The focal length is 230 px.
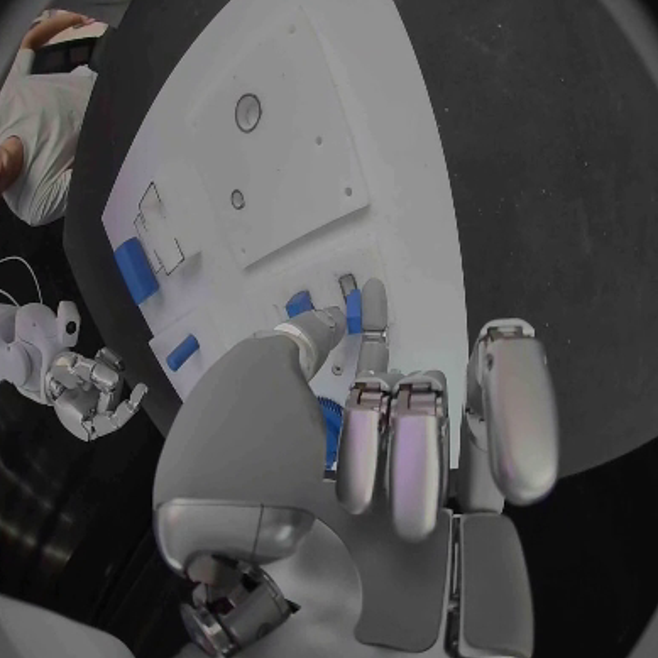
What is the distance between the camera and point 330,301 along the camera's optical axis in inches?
6.51

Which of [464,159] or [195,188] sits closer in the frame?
[464,159]

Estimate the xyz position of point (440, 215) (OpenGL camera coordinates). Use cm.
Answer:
(6.8, 5.7, -12.5)

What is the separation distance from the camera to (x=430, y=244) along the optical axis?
0.442ft

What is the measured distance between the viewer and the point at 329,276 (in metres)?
0.158

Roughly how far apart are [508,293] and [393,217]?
0.305 ft

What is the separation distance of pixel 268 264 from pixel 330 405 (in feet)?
0.387

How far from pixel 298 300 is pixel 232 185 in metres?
0.086

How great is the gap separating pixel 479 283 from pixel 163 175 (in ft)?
0.928

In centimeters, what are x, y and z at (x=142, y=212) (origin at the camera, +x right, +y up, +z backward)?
(-18.2, 9.6, -17.1)

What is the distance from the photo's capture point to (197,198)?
0.171 m

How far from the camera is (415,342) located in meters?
0.166

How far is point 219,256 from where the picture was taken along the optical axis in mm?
190

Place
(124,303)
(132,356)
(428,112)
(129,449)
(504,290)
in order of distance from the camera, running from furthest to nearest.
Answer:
(129,449) > (132,356) > (124,303) > (504,290) > (428,112)

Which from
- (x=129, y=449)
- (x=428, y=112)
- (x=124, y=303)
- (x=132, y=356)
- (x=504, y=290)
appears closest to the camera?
(x=428, y=112)

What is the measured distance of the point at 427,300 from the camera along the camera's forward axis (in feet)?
0.494

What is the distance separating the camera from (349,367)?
0.194m

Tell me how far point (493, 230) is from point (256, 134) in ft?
0.533

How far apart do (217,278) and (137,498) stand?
1249 millimetres

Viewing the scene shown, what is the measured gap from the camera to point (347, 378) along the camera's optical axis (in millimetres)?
199

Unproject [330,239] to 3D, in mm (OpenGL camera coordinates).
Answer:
(1, 50, -154)

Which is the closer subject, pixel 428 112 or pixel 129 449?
pixel 428 112
